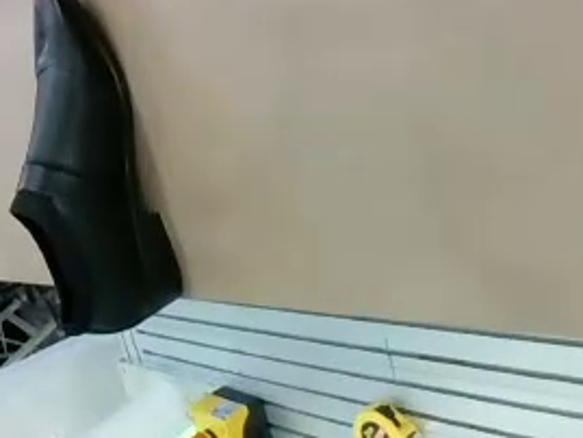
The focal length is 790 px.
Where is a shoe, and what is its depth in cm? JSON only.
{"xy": [79, 200], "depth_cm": 55.7}
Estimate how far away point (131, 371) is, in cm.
108.6
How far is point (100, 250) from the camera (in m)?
0.568
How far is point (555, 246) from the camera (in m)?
0.362
